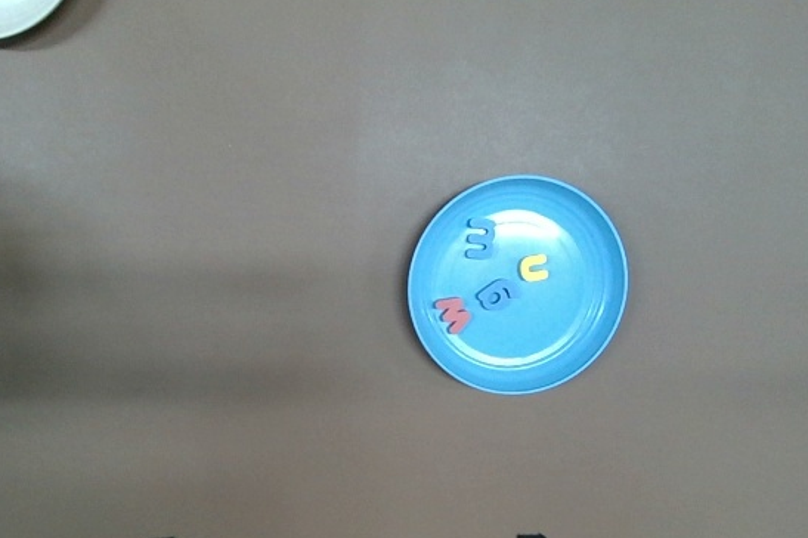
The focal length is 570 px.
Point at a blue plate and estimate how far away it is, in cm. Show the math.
Pixel: (517, 283)
Opposite edges: (408, 285), (627, 285)
Apparent size = 627 - 408 = 219 px
Physical size ≈ 19.7 cm
Distance = focal length × physical size / apparent size = 570 × 19.7 / 219 = 51.3 cm
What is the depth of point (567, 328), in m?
0.54
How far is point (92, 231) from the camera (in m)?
0.52
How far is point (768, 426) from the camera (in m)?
0.57
